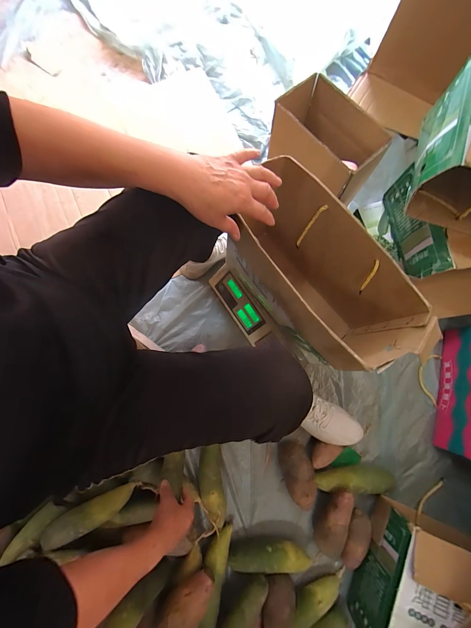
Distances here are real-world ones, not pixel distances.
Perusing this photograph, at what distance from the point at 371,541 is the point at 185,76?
1575mm

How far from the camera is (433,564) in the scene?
0.504 metres

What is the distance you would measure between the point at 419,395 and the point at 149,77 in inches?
55.60

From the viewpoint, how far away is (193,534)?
1.922ft

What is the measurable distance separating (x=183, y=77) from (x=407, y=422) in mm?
1386

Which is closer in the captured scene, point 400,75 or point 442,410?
point 442,410

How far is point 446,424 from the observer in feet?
2.171

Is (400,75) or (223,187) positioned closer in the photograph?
(223,187)

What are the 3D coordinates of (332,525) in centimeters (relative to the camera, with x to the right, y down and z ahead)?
(23.0, 49.9, 57.9)

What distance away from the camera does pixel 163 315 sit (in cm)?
74.0

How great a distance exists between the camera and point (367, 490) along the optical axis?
60.3 centimetres

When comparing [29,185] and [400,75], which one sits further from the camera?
[400,75]

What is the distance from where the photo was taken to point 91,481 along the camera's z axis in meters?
0.370

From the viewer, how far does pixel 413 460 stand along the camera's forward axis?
0.685 meters

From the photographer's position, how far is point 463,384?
654 mm

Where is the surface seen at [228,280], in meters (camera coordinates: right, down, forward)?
(-0.021, -0.095, 0.701)

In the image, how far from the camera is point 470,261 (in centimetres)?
50.4

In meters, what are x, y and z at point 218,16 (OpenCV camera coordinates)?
(-0.068, -1.204, 0.992)

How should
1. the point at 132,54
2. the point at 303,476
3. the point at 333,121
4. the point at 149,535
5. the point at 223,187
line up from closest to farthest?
1. the point at 223,187
2. the point at 149,535
3. the point at 303,476
4. the point at 333,121
5. the point at 132,54

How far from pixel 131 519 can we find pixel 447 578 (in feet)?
2.274

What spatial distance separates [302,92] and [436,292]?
60.6cm

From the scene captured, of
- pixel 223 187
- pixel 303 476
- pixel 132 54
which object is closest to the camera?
pixel 223 187

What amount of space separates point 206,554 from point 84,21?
6.121 ft
